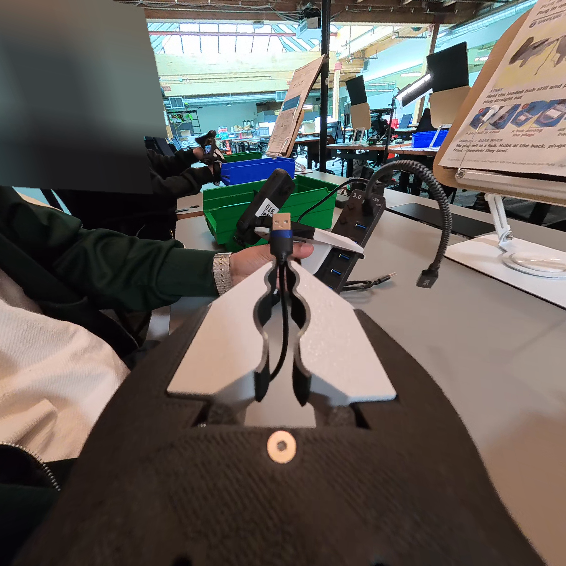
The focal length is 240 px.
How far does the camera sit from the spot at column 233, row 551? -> 3.8 cm
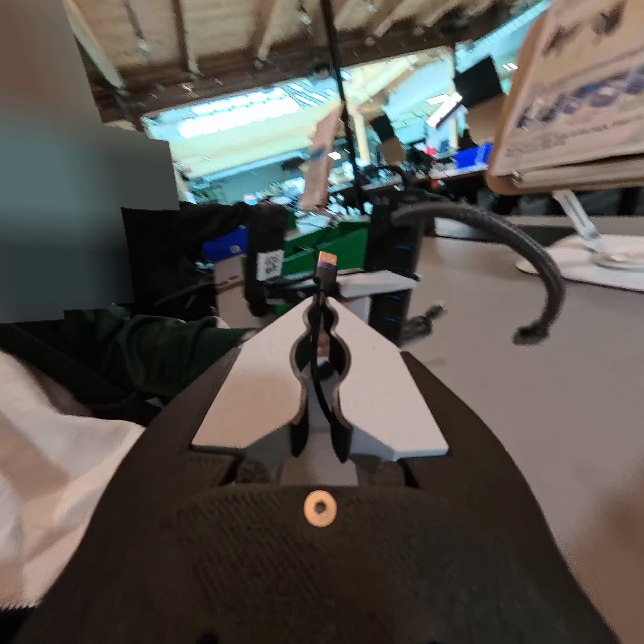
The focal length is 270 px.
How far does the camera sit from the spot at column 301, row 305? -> 11.9 cm
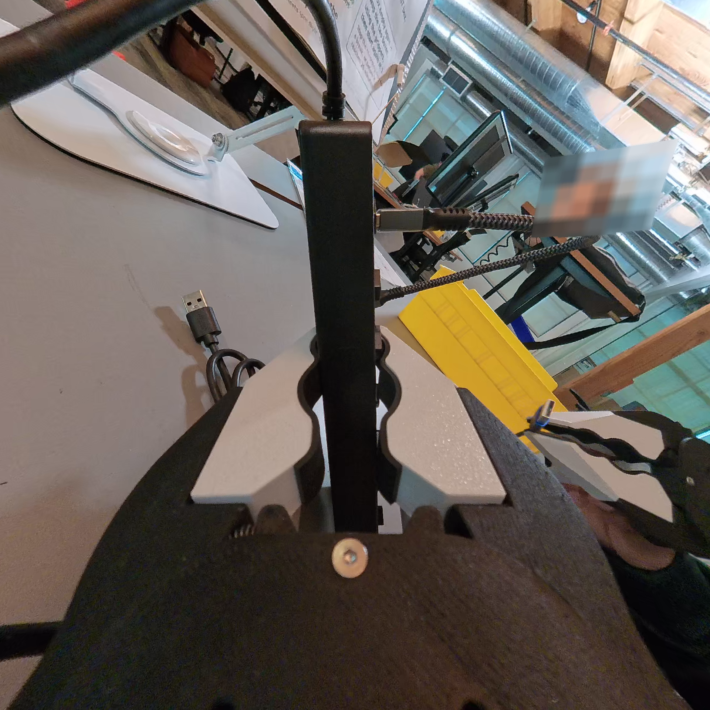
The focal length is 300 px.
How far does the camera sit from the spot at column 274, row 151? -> 234.0 cm
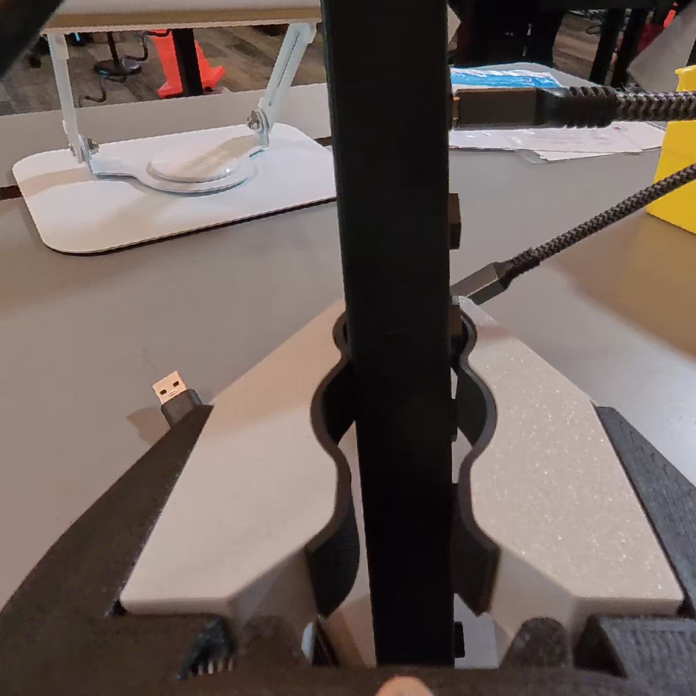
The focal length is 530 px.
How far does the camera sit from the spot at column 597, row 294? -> 31.6 cm
